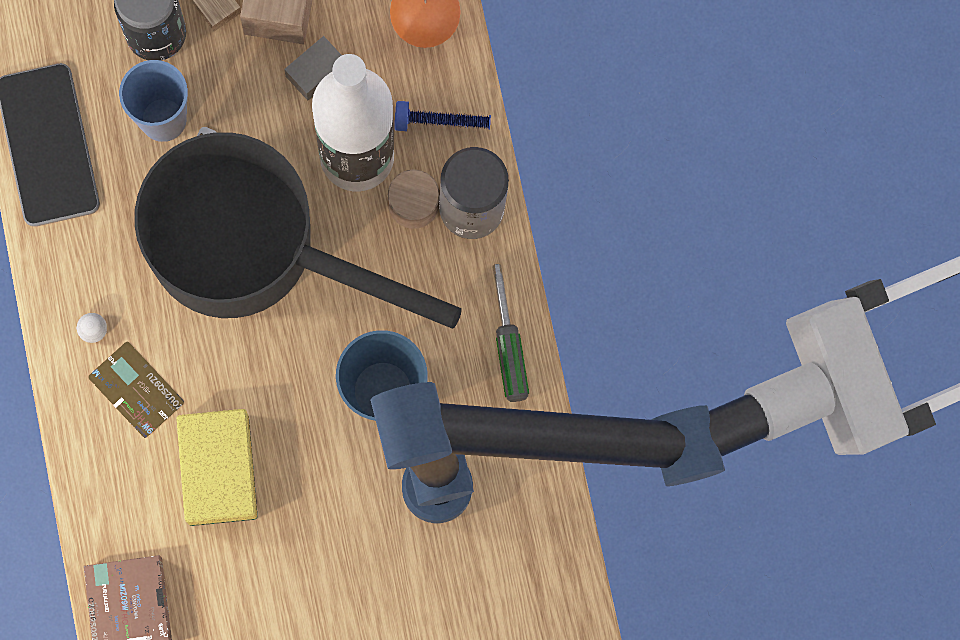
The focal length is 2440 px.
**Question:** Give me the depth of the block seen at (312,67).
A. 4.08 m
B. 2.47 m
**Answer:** B. 2.47 m

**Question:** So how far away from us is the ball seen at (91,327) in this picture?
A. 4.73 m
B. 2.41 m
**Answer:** B. 2.41 m

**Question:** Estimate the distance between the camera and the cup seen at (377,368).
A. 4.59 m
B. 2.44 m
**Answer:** B. 2.44 m

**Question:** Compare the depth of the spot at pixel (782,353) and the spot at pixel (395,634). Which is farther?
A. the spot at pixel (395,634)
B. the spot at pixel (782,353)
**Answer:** B. the spot at pixel (782,353)

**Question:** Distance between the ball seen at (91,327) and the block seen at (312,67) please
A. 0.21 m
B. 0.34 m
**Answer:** B. 0.34 m

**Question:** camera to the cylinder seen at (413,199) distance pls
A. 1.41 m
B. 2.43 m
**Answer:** B. 2.43 m

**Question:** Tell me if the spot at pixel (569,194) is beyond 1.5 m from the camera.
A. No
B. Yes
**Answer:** B. Yes

